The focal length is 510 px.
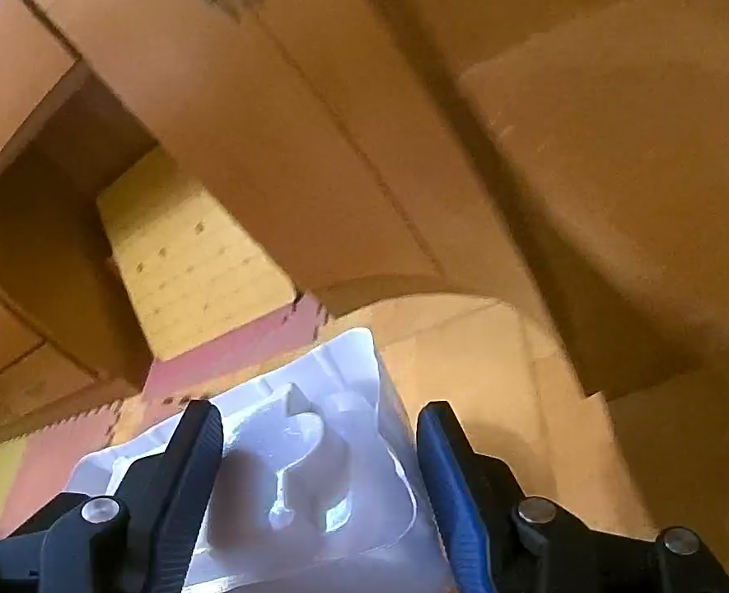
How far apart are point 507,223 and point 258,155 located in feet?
1.323

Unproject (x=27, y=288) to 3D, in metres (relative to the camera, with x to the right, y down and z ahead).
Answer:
(-0.748, -0.015, 0.955)

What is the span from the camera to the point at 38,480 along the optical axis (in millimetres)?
1165

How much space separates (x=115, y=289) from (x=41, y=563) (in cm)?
126.2

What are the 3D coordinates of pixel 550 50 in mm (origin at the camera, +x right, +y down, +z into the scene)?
(84, -107, 195)

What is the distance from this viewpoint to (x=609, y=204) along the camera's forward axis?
0.268 m

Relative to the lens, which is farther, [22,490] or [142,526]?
[22,490]

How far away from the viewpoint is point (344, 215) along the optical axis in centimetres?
65.9

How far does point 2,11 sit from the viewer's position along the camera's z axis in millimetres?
473

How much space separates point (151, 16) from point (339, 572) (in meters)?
0.572

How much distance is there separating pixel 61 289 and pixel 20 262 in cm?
12.3

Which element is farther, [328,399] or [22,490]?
[22,490]

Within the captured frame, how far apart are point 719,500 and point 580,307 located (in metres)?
0.204

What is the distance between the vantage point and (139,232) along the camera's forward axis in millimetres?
1119

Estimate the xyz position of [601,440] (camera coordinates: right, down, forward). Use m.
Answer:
(0.273, 0.163, 0.520)

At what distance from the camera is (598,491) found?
483 mm

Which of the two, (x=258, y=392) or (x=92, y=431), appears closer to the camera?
(x=258, y=392)

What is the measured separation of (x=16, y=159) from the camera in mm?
1012

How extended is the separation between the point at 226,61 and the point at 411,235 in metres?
0.303

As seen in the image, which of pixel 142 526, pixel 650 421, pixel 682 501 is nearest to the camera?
pixel 142 526

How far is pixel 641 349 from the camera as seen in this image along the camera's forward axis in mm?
369

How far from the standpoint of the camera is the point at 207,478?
0.106 metres

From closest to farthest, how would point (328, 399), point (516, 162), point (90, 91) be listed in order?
point (328, 399)
point (516, 162)
point (90, 91)
